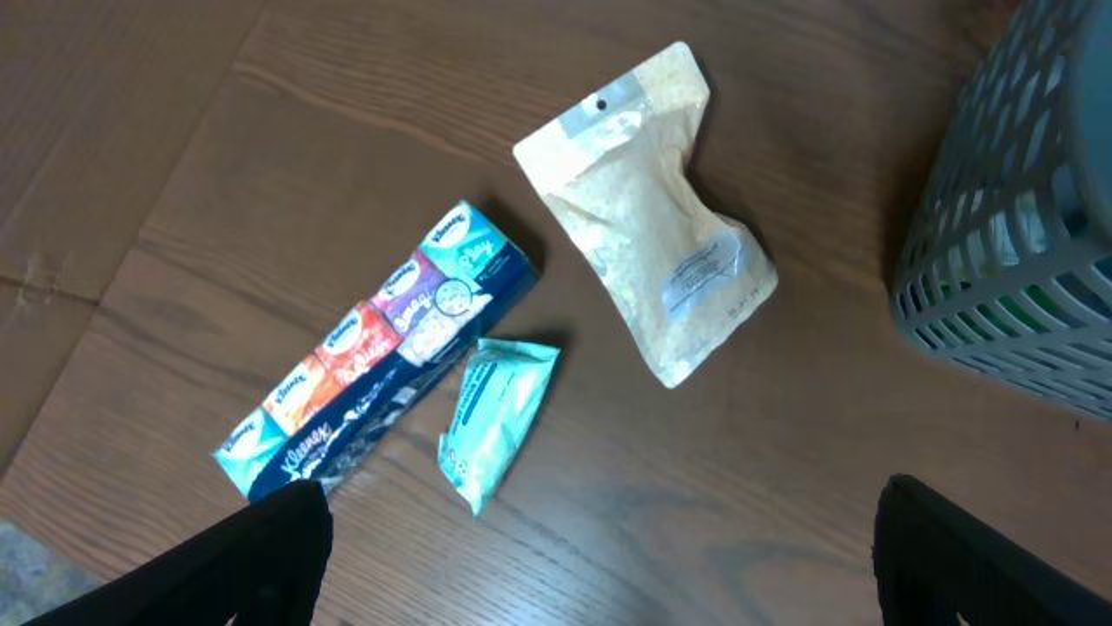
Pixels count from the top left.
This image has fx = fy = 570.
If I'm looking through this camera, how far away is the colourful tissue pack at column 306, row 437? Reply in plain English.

I'd say 40.1 cm.

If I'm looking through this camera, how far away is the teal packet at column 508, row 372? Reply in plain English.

I'd say 39.5 cm.

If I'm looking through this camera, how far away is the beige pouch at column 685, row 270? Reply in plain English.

I'd say 39.6 cm.

